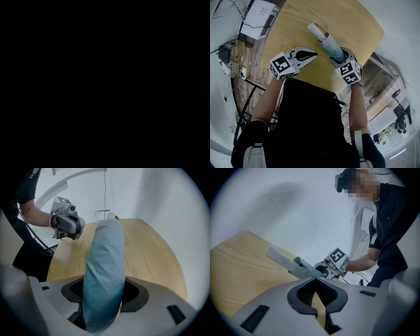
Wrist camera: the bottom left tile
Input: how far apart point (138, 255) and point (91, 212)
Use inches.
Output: 44.3 in
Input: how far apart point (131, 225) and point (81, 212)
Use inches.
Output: 41.0 in
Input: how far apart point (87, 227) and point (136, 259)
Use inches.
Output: 13.0 in
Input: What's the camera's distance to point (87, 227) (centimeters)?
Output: 30.2 cm
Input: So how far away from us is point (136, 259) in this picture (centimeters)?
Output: 14.9 cm
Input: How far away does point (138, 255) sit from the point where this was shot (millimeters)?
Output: 155 mm
